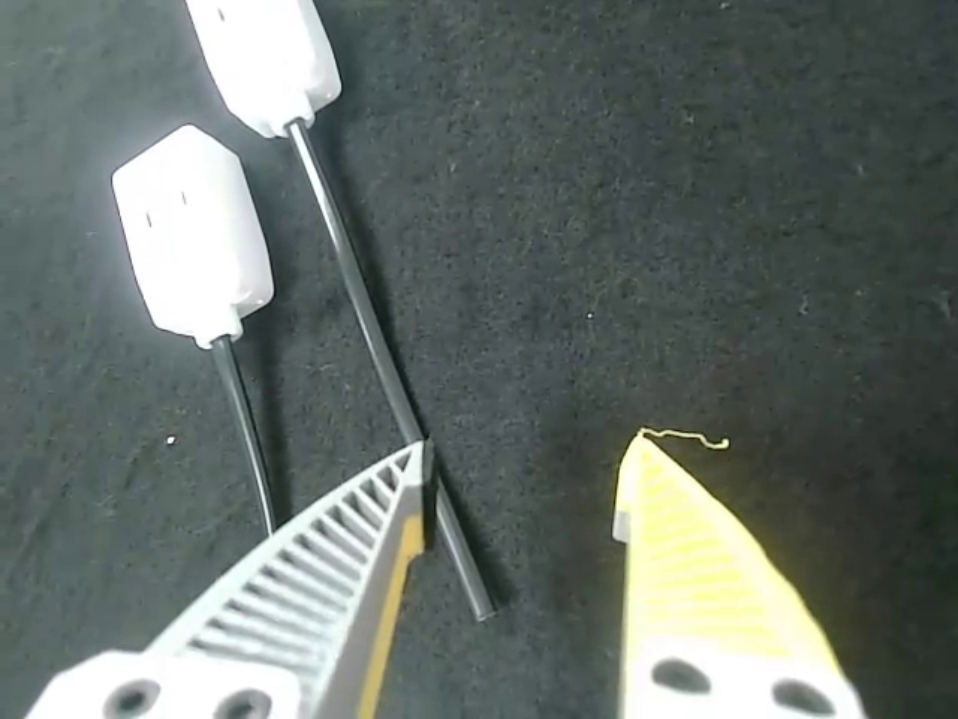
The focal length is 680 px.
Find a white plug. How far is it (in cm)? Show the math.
Position in the image: (187, 213)
Edges: (163, 139), (224, 335)
Span in pixels = sqrt((224 - 163)^2 + (335 - 139)^2) = 205 px
Actual span ≈ 5.5 cm
Depth = focal length * actual span / span in pixels = 680 * 5.5 / 205 = 18.2 cm
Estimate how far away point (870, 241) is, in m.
0.14
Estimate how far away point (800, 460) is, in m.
0.14
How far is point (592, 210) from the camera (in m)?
0.16
